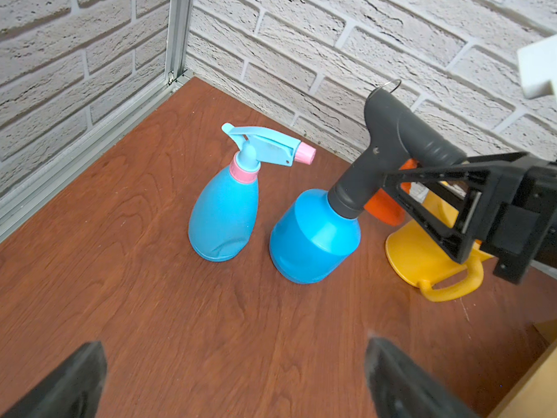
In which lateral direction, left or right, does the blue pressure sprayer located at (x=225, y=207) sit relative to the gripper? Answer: left
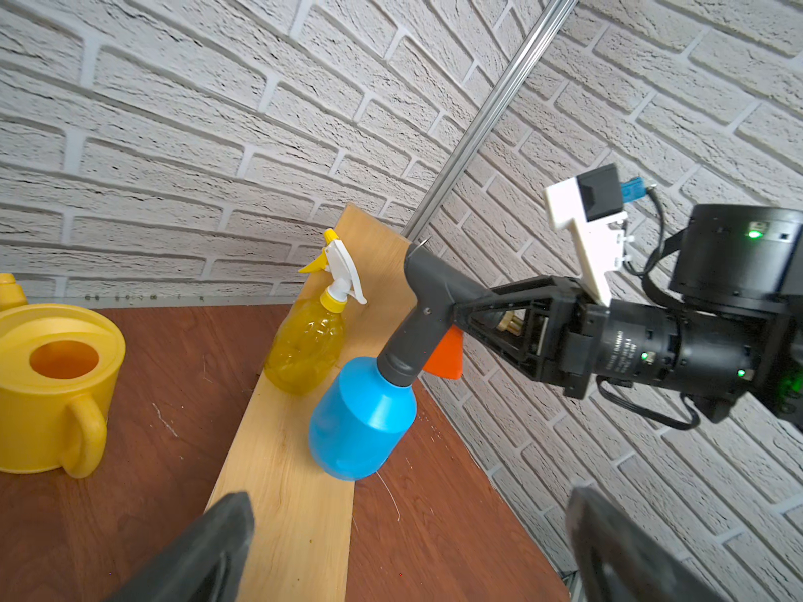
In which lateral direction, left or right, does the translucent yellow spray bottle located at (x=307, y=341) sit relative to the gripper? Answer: left
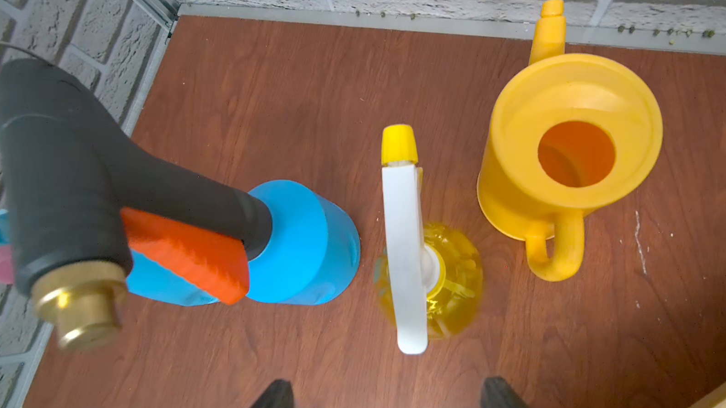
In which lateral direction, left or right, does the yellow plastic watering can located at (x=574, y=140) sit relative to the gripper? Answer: right
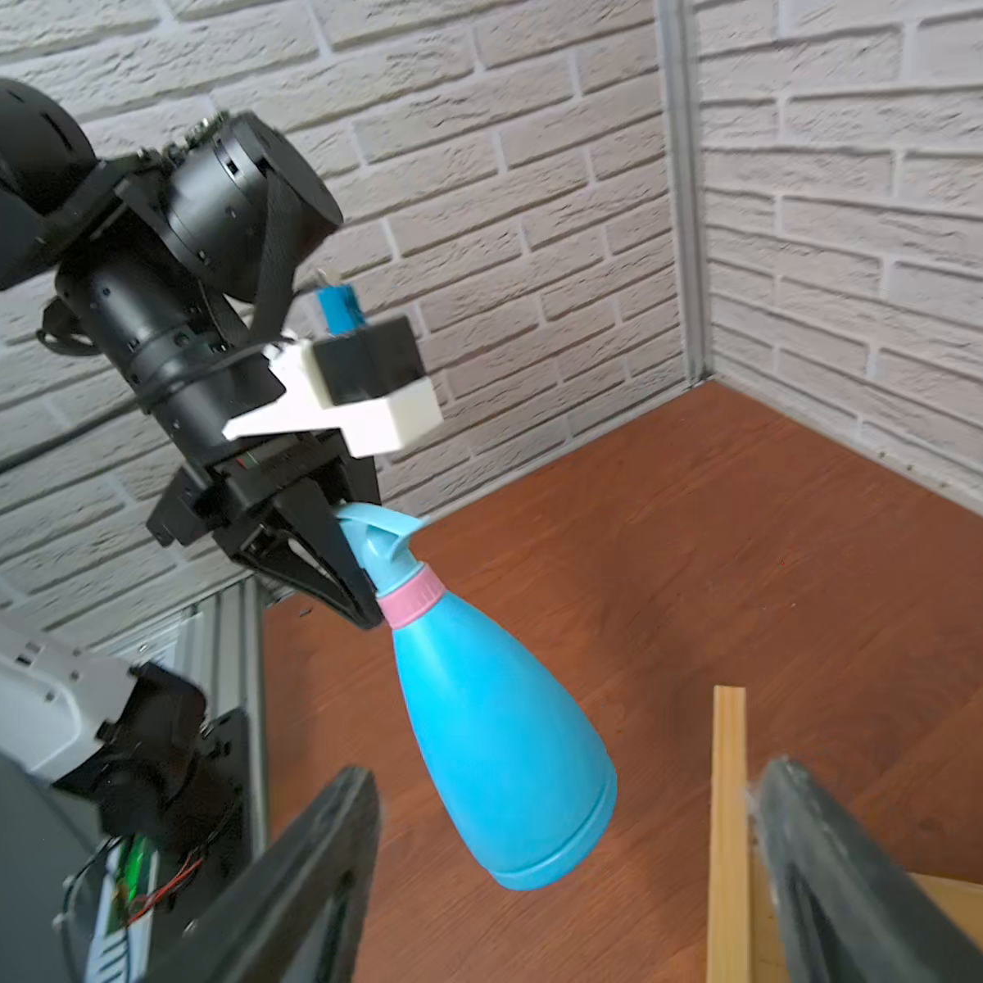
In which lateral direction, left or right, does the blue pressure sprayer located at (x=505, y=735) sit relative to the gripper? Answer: left
